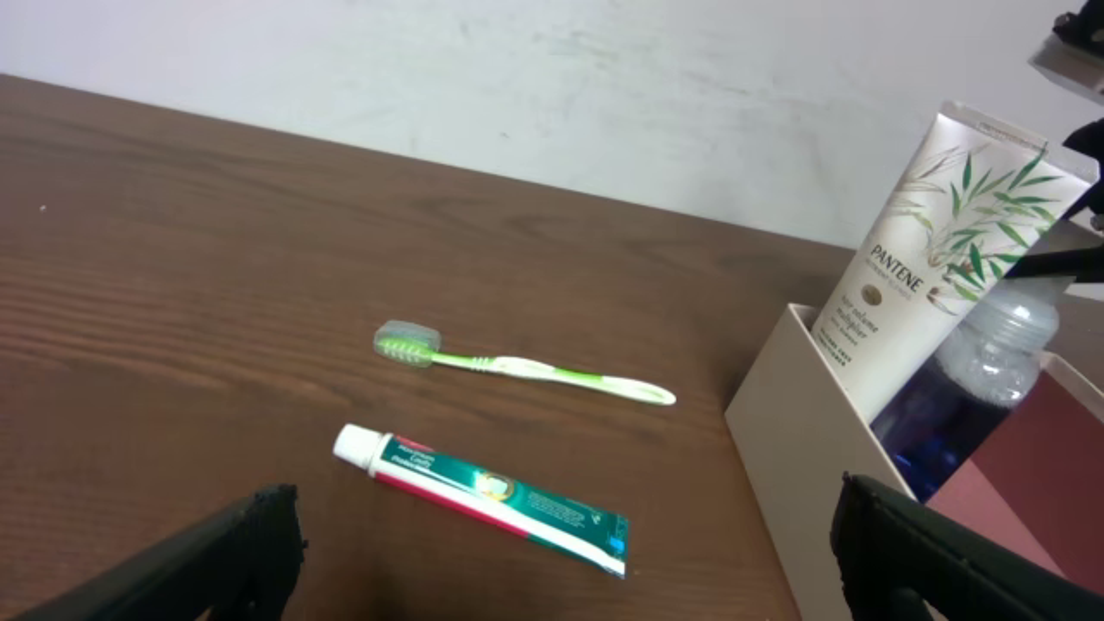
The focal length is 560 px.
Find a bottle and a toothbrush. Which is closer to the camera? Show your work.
Bottle: pixel (970, 371), depth ≈ 25.6 cm
Toothbrush: pixel (518, 363), depth ≈ 34.9 cm
Compare the depths: 25.6 < 34.9
Closer to the camera: bottle
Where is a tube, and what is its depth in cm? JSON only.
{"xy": [923, 242], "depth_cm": 24.1}
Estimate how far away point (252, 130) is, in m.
0.54
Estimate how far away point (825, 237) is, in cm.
65.6
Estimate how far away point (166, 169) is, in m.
0.45
